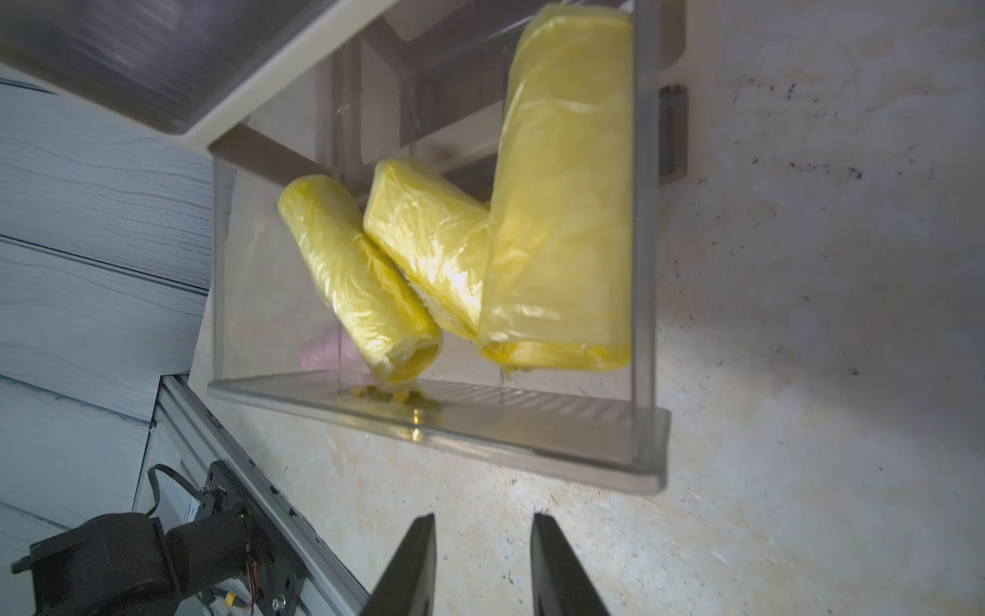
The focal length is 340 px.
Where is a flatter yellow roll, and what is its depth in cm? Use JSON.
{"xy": [395, 332], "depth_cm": 13.7}
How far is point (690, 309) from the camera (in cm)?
18.6
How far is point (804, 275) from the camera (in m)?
0.163
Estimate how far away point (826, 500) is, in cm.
15.5
